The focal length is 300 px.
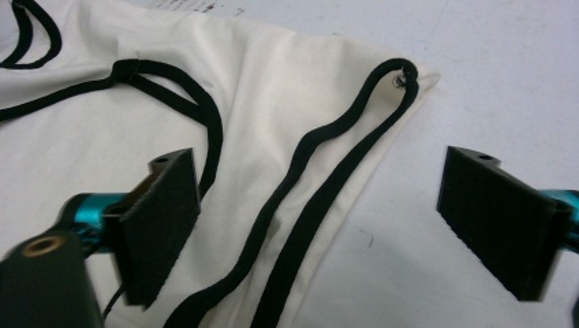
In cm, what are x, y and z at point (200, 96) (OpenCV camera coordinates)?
(-5.6, -4.3, 18.8)

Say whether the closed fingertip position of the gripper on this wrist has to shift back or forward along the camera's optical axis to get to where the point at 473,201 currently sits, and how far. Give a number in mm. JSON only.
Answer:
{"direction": "back", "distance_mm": 31}

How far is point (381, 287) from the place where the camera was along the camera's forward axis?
113 millimetres

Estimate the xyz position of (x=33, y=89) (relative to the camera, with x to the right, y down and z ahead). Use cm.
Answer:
(-19.0, -5.5, 21.9)

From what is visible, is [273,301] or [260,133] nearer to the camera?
[273,301]

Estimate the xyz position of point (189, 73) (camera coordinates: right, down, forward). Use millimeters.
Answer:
(-71, -64, 209)

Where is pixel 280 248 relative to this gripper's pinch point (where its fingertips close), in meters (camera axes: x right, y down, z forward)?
(-0.012, 0.029, 0.013)

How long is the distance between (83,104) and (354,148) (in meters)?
0.186

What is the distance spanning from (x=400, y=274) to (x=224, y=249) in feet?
0.238

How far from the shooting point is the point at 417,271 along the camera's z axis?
0.377 ft

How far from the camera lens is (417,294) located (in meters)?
0.110

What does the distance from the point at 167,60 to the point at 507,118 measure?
0.712 feet

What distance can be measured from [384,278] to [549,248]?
62 millimetres

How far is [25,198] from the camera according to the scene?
15.7 centimetres

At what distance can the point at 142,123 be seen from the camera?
0.604ft

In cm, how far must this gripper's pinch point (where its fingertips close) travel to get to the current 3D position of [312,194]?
3.0

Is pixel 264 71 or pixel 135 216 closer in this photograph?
pixel 135 216

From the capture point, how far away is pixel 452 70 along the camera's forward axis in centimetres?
18.4

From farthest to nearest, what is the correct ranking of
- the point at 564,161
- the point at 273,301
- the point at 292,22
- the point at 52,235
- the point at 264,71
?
the point at 292,22, the point at 264,71, the point at 564,161, the point at 273,301, the point at 52,235

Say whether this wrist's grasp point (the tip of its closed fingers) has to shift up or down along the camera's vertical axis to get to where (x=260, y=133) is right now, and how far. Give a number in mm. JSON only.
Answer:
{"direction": "up", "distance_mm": 24}

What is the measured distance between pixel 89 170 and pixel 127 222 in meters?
0.129

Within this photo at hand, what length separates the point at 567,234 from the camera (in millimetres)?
60

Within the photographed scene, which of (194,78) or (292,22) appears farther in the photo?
(292,22)

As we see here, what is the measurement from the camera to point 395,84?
16.5 centimetres

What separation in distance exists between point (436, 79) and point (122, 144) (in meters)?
0.192

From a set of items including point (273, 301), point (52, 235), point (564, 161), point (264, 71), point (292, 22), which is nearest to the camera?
point (52, 235)

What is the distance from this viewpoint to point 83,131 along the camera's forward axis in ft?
0.610
